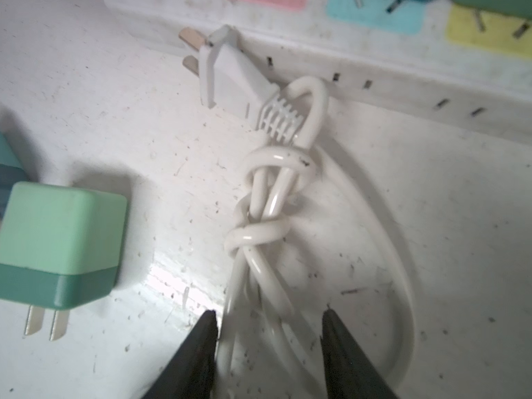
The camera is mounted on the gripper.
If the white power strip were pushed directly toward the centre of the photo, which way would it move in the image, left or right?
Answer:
Left.
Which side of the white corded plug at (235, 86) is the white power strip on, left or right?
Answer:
Right.
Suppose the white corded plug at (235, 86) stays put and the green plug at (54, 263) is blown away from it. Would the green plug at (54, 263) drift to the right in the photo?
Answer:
No.
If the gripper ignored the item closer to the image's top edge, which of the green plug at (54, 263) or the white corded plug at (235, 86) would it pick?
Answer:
The green plug.
